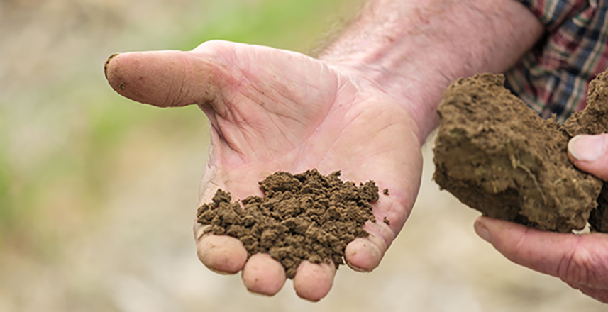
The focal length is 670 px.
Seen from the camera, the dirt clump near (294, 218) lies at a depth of 277 mm.
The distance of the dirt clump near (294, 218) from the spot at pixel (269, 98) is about 75 mm.
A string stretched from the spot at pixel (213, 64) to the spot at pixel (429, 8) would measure 167 mm.
